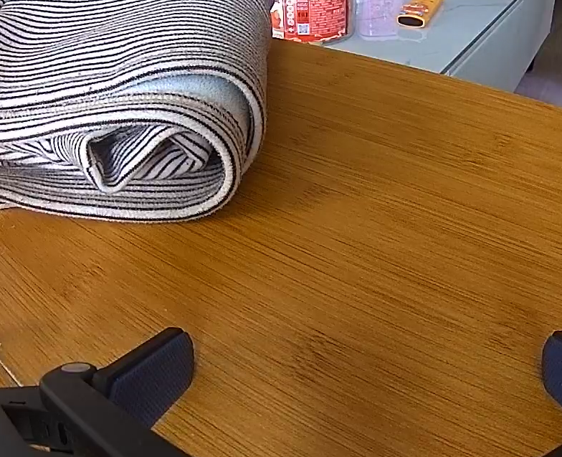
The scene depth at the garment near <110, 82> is 19.4 cm.
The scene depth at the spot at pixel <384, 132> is 25.4 cm.
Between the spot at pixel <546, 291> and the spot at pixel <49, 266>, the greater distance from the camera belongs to the spot at pixel <49, 266>.
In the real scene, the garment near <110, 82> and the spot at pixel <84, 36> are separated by 4.6 cm, point to point.
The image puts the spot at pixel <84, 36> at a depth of 21.9 cm.
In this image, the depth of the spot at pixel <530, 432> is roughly 13.0 cm.
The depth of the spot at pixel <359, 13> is 73.6 cm.
